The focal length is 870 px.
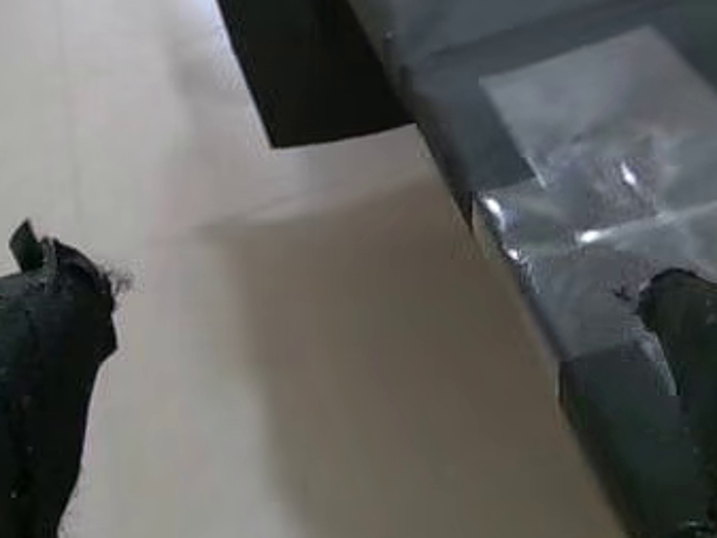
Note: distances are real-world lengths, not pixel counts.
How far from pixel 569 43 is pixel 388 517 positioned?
69.6 centimetres

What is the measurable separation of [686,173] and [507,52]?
0.07m

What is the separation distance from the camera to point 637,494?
0.507 ft

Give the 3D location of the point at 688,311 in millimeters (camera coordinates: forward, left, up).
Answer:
(98, -36, -5)

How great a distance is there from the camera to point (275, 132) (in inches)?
36.27

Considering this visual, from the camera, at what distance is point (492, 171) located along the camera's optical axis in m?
0.21

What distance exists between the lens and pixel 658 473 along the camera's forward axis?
156 mm

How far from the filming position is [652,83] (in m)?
0.22

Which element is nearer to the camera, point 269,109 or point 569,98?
point 569,98

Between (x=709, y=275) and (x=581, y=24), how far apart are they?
0.10 metres

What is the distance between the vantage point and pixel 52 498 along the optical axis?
0.08 m

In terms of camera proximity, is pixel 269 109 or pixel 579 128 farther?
pixel 269 109

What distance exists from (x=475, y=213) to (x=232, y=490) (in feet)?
2.49

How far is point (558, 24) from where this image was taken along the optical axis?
0.25 metres

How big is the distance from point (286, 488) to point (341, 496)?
0.193 feet

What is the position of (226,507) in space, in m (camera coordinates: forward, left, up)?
(0.903, 0.135, -0.241)

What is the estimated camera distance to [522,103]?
22.8 centimetres

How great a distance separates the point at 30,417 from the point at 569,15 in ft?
0.70

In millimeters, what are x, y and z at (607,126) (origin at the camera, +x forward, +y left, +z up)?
(216, -62, 36)

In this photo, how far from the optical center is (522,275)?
19.1cm
